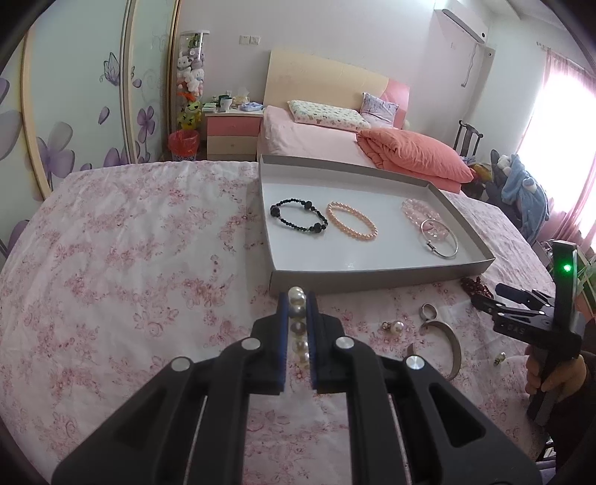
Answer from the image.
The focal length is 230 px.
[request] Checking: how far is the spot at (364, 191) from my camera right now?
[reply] 13.7 inches, roughly.
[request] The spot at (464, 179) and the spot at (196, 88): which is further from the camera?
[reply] The more distant is the spot at (196, 88).
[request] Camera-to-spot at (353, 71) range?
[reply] Close to 65.6 inches.
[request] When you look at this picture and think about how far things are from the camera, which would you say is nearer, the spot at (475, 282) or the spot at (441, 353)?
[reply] The spot at (441, 353).
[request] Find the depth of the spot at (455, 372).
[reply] Approximately 6.0 inches.
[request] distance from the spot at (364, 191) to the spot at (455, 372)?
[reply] I'd say 11.3 inches.
